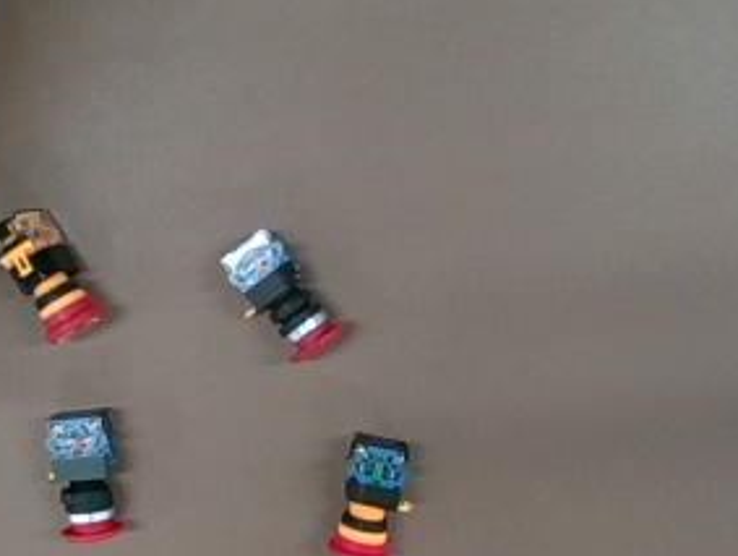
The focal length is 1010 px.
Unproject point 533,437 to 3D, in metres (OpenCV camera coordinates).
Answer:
(0.101, 0.099, 0.627)

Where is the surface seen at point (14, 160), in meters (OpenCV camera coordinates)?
(-0.211, -0.069, 0.597)

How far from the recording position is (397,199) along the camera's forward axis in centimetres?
61.1

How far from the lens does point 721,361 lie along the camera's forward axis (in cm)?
63.0

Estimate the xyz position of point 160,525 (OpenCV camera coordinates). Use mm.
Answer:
(-131, 156, 619)

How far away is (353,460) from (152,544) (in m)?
0.142

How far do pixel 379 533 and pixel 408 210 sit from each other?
0.195 m

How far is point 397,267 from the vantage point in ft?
2.016

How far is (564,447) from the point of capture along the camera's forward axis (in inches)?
24.76

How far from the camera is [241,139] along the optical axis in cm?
60.3

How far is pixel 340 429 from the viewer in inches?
24.43

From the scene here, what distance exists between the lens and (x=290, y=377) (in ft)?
2.021

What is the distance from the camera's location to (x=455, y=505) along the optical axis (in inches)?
24.74

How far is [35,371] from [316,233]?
0.192 meters

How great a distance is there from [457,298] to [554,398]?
86 mm

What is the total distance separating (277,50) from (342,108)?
50 millimetres

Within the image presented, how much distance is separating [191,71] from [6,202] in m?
0.135

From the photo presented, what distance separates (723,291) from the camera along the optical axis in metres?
0.627
